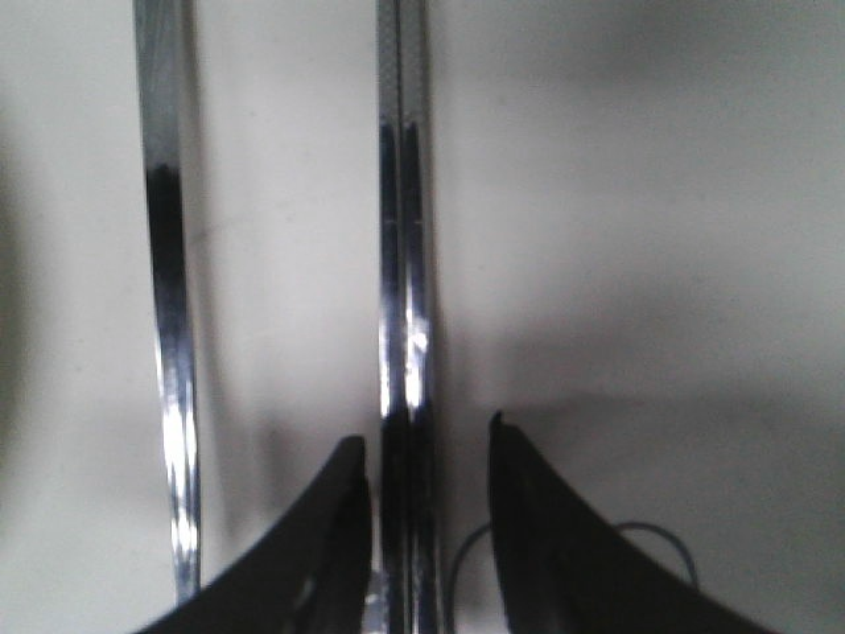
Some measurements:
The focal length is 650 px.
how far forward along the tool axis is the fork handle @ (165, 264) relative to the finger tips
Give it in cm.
2.4 cm
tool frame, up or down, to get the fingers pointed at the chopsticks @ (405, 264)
up
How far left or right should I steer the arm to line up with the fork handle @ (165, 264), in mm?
53 mm left
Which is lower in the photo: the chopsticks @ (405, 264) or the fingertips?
the fingertips
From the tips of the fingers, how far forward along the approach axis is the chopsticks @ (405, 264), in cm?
2.1 cm
